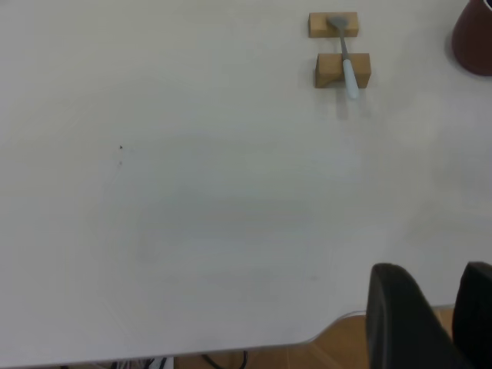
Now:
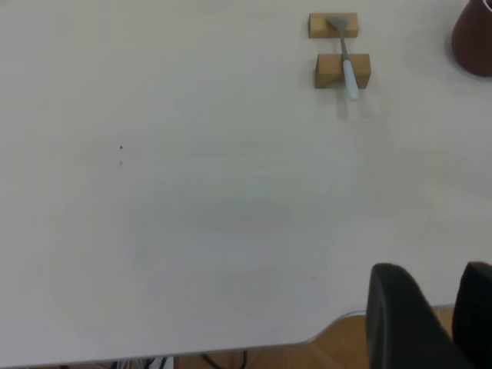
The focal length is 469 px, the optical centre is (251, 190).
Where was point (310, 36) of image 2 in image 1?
[310, 35]
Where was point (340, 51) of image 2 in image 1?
[340, 51]
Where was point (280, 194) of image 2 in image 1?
[280, 193]
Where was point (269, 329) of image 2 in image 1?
[268, 329]
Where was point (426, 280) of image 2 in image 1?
[426, 281]
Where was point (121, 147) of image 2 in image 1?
[120, 147]
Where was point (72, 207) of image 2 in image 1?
[71, 207]
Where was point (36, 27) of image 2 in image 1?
[35, 26]
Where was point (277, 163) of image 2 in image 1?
[277, 163]
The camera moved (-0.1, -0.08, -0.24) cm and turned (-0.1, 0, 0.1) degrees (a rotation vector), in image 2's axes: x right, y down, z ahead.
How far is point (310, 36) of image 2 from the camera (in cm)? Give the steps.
Match in image 1: (310, 35)
Lens distortion: small
With the camera's turn undone = (310, 35) rotated by (0.1, 0, -0.1) degrees = (310, 34)
Shift in y = 34 - 36 = -2 px, too small to triangulate
Depth: about 62.7 cm
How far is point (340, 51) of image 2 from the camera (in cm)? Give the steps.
Match in image 1: (340, 51)
Lens distortion: small
With the camera's turn undone = (340, 51) rotated by (0.1, 0, -0.1) degrees = (340, 50)
Shift in y = 50 - 51 = -1 px, too small to triangulate
Depth: about 61.8 cm
